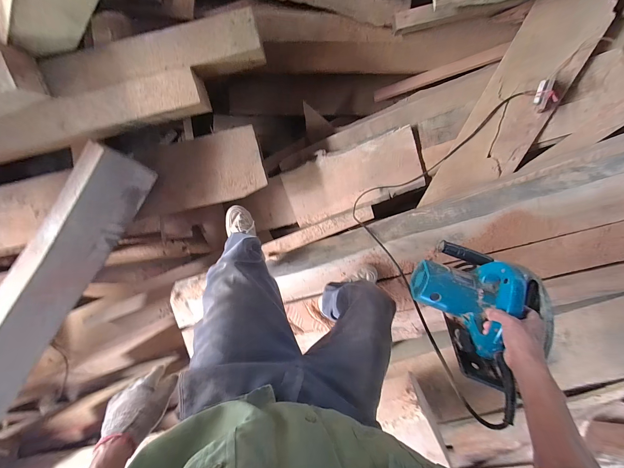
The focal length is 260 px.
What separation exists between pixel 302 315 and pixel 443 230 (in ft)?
2.18

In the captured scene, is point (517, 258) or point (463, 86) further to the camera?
point (463, 86)

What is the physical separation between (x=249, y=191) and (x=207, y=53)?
67.4 centimetres

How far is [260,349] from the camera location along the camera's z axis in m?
0.51

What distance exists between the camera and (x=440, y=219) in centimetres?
104.5

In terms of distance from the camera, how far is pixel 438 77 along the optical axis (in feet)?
5.33

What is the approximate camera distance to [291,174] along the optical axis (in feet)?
5.47

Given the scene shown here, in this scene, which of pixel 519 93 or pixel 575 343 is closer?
pixel 575 343

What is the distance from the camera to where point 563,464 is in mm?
338

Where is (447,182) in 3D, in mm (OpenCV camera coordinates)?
(798, -306, 1560)

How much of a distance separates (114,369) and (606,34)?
344.4cm

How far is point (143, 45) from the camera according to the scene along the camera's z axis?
117.8cm

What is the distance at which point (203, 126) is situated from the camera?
213.0 centimetres

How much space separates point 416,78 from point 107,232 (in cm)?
202.0

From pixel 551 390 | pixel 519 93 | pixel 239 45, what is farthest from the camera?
pixel 519 93

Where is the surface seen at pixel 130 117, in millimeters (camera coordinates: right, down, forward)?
(-848, -544, 1236)

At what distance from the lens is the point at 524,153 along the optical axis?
1.39 metres

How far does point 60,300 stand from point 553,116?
108.68 inches

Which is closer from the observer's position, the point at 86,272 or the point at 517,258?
the point at 517,258

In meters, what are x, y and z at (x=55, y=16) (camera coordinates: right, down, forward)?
(-0.962, -0.814, 0.989)

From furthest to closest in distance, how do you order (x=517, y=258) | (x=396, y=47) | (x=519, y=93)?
1. (x=396, y=47)
2. (x=519, y=93)
3. (x=517, y=258)

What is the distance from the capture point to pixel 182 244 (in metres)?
2.02

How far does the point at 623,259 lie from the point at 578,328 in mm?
406
